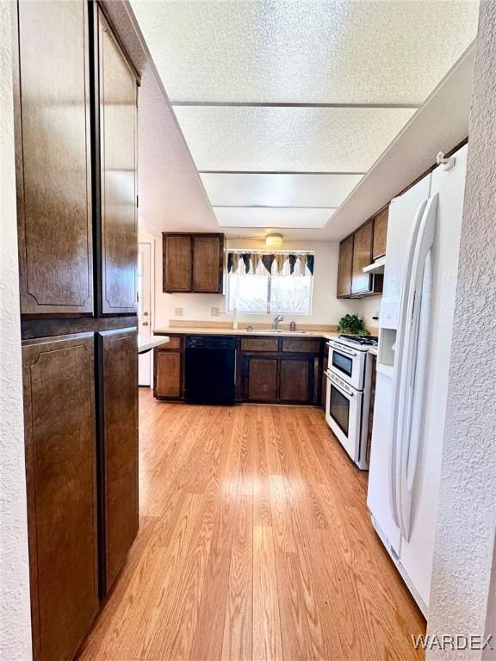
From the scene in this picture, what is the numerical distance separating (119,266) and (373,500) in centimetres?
165

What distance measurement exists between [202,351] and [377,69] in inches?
107

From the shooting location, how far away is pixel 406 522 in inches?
41.6

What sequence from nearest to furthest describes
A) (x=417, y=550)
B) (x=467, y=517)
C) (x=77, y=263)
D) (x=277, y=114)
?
(x=467, y=517), (x=77, y=263), (x=417, y=550), (x=277, y=114)

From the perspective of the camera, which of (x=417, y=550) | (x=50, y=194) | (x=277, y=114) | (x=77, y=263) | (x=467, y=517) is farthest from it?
(x=277, y=114)

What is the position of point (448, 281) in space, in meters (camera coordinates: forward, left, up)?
(0.90, -0.67, 0.16)

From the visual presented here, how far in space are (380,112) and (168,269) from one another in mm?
2710

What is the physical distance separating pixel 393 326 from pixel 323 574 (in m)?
1.15

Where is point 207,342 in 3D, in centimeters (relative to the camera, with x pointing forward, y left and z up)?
(322, 49, -15)

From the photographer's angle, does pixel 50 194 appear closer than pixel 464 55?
Yes

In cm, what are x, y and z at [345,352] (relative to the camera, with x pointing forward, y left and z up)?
(229, -84, -19)

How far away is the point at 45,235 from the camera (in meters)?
0.64

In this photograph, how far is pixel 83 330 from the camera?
0.83m

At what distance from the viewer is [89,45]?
0.81 m

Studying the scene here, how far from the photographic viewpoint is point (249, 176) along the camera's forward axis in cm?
201

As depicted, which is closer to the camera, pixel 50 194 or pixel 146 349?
pixel 50 194

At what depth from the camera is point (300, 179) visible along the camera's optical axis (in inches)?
79.4

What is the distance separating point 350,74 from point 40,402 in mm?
1692

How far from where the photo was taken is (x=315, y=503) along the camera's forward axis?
1613 millimetres

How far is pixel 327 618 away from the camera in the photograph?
100 cm

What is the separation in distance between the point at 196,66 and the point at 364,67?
72 centimetres

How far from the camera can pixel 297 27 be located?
1006 mm

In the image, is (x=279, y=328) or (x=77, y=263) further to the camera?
(x=279, y=328)
